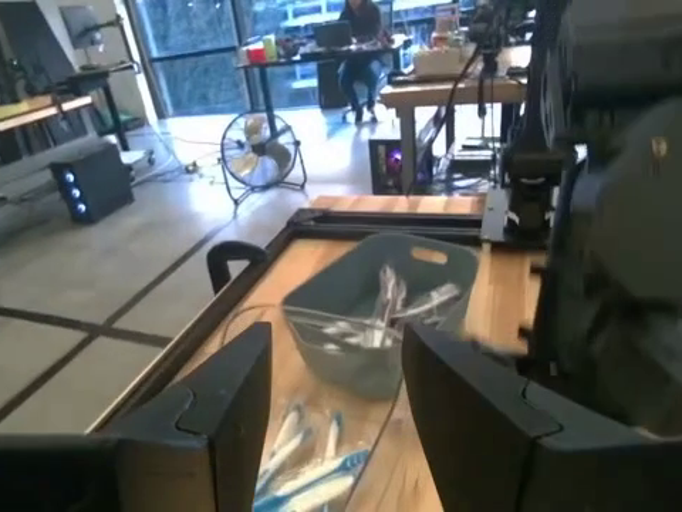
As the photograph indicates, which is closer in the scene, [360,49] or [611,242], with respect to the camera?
[611,242]

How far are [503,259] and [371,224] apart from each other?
22.5cm

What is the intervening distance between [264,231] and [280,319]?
7.940ft

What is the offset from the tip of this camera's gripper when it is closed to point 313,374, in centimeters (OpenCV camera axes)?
(-3.1, 10.6, 37.7)

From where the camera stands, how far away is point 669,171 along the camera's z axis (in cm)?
18.0

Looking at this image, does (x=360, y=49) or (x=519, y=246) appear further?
(x=360, y=49)

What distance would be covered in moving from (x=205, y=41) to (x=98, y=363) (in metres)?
4.027

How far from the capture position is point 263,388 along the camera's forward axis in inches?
3.42

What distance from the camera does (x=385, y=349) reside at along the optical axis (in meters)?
0.408

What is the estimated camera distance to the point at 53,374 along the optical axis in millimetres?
1873

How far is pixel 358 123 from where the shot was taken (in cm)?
460.7

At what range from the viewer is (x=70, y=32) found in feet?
11.652

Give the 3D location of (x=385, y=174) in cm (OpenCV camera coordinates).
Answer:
(24.7, -46.7, 267.0)

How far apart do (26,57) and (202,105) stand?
80.40 inches

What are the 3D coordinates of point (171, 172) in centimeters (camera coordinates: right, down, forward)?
(-164.5, -80.2, 431.9)

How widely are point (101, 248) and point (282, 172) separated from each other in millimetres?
1428

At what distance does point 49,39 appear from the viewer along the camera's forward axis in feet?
10.994

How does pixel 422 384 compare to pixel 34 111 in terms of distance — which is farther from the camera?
pixel 34 111

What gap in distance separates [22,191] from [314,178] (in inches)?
95.49

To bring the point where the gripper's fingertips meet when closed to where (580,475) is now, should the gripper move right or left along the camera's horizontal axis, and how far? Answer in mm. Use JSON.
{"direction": "right", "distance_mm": 25}

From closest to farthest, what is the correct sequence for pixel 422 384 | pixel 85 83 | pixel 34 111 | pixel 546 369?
pixel 422 384 < pixel 546 369 < pixel 34 111 < pixel 85 83

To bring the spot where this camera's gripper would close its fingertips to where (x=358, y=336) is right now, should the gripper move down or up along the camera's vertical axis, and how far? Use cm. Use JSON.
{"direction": "down", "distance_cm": 5.4}

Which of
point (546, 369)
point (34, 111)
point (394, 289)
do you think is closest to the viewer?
point (546, 369)

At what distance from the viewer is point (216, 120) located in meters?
5.051

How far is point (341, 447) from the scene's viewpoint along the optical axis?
407 millimetres

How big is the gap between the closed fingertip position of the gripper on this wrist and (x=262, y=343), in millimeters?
27

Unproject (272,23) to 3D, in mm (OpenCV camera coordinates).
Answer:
(-691, -2301, 4513)
